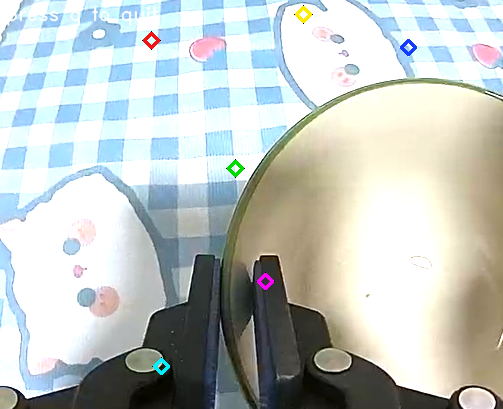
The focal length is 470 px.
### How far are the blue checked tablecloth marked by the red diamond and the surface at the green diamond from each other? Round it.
11 cm

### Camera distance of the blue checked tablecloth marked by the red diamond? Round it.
28 cm

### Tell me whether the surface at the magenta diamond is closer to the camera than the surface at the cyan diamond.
Nope

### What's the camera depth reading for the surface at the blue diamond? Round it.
28 cm

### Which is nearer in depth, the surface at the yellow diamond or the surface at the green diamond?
The surface at the green diamond

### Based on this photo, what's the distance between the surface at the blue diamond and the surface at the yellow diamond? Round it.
7 cm

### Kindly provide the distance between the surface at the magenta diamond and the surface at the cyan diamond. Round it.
4 cm

